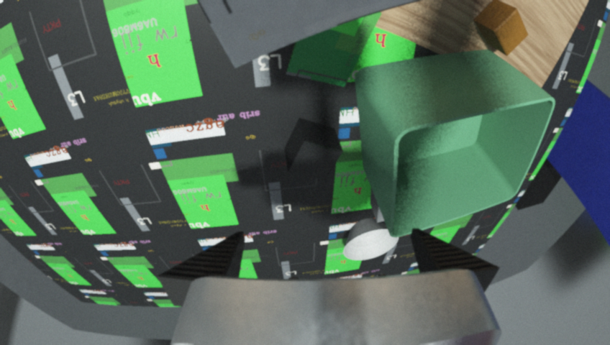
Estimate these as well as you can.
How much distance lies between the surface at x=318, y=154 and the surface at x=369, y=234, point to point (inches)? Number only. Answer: 9.2
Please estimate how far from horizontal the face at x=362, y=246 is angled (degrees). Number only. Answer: 61
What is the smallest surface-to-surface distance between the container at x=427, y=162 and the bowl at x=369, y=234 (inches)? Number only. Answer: 3.2
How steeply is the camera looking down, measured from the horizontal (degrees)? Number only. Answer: 45
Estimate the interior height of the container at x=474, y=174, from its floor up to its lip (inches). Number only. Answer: 3.7
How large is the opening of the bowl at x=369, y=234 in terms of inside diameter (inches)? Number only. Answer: 3.3
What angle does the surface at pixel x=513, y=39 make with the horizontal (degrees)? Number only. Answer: 0
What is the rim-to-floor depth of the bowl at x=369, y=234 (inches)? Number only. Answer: 1.2
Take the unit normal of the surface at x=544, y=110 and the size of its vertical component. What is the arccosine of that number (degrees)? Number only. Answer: 90
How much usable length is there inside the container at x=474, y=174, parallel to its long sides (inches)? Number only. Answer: 6.1
